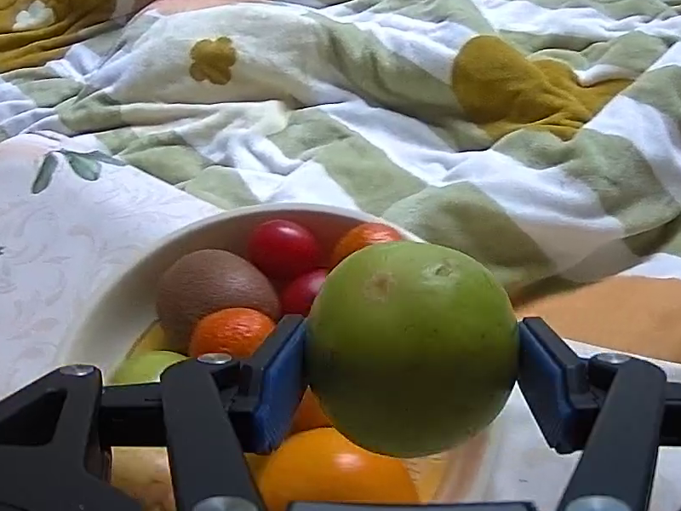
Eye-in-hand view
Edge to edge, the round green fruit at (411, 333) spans 42 mm.
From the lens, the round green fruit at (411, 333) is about 116 mm away.
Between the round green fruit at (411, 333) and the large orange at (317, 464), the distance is 102 mm.
